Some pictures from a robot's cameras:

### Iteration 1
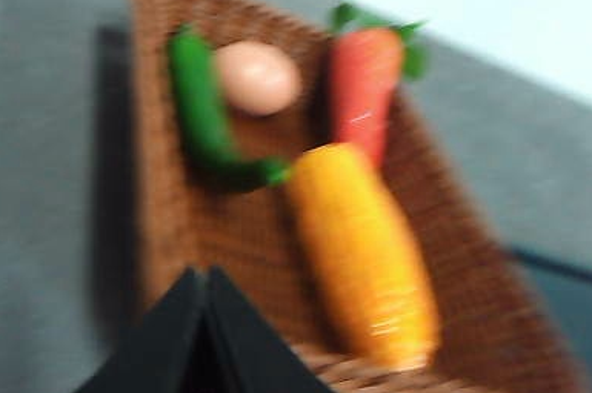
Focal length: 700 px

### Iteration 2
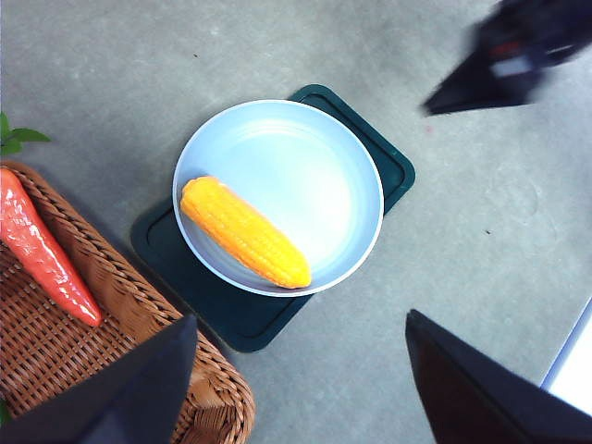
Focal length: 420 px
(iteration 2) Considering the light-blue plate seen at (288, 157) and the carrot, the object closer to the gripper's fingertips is the carrot.
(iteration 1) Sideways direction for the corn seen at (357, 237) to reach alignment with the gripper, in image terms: left.
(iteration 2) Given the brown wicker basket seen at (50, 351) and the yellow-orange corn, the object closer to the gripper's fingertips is the yellow-orange corn.
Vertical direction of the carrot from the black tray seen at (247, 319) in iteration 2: up
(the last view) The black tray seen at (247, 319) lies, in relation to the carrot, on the right side of it in the image.
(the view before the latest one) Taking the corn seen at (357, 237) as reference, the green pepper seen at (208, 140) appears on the left side in the photo.
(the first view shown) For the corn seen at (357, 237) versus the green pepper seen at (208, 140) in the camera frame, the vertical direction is down.
